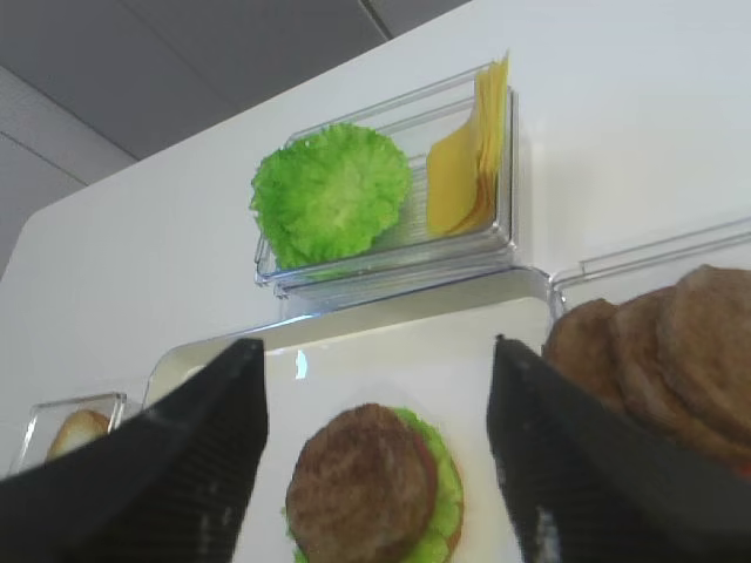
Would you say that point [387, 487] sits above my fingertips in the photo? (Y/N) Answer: N
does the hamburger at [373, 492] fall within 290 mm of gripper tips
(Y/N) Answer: Y
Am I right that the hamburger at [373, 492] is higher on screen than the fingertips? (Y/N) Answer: N
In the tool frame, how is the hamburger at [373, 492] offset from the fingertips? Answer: left 1 mm / down 170 mm / forward 149 mm
